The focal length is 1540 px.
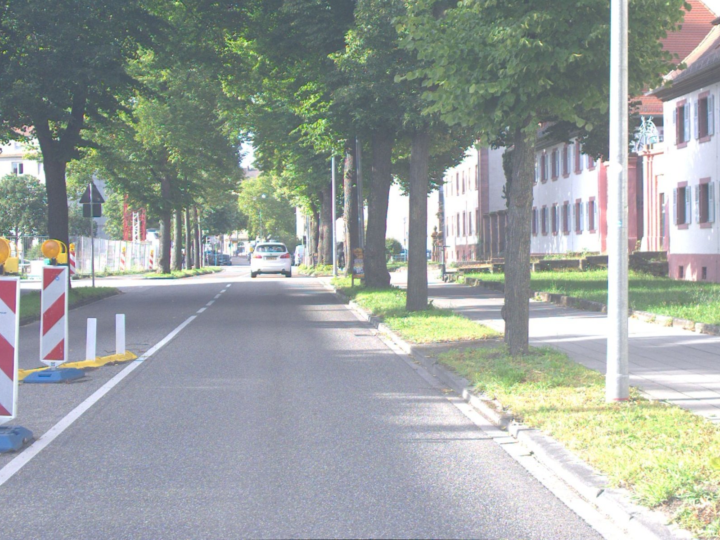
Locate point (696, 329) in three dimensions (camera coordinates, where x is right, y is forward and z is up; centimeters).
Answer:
(488, 2237, -86)

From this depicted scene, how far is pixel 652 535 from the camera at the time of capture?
7.85m

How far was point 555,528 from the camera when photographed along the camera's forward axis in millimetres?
8221

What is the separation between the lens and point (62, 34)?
1110 inches

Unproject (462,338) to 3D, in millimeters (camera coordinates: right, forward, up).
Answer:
(1450, 21796, -965)

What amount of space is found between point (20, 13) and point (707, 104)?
32.6m

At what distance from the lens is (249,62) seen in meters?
45.0

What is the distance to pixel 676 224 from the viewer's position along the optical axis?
202 feet

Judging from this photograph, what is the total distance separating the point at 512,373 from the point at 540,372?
29 centimetres

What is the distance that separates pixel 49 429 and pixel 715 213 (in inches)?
1759

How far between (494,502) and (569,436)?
2.36m

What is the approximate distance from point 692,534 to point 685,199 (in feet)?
171

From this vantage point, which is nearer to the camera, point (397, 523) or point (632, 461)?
point (397, 523)

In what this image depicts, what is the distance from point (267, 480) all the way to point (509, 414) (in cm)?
386

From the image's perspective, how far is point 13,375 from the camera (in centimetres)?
1141

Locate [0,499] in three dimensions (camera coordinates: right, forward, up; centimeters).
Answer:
(-213, 914, -135)

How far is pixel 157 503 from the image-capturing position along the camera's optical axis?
8928mm

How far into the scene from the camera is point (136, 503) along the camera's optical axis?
9020mm

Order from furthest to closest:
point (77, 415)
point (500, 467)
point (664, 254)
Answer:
point (664, 254)
point (77, 415)
point (500, 467)

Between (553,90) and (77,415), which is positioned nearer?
(77,415)

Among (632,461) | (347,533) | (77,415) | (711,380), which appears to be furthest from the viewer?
(711,380)

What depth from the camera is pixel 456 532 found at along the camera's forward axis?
8.13 metres

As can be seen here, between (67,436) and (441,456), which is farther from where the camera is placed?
(67,436)
